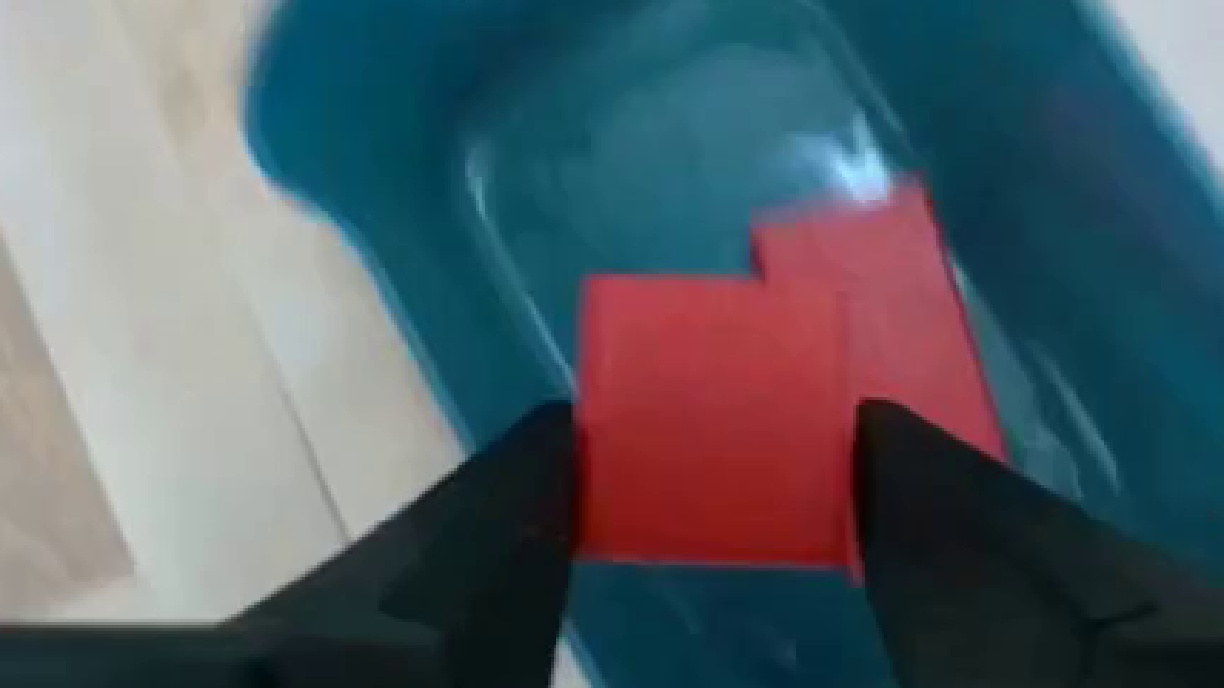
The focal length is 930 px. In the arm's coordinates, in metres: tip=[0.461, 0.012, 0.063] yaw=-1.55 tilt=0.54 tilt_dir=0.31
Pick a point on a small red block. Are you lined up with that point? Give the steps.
Small red block: at (717, 452)
Spot straight below the gripper: (714, 443)
Gap right in the image ~ 0.001 m
Gap up in the image ~ -0.001 m
Image right, in the arm's axes = (cos(yaw), sin(yaw)) = (cos(-1.55), sin(-1.55)) = (0.021, -1.000)
Image up, in the arm's axes = (-sin(yaw), cos(yaw)) = (1.000, 0.021)
Move = gap right * image right + gap up * image up = 0.001 * (0.021, -1.000) + (-0.001) * (1.000, 0.021) = (-0.001, -0.001) m
Target = tip + move = (0.461, 0.012) + (-0.001, -0.001) = (0.460, 0.011) m
Length of the move = sqrt((-0.001)**2 + (-0.001)**2) = 0.001 m
Lined up (within 0.02 m)? 0.001 < 0.02, so yes
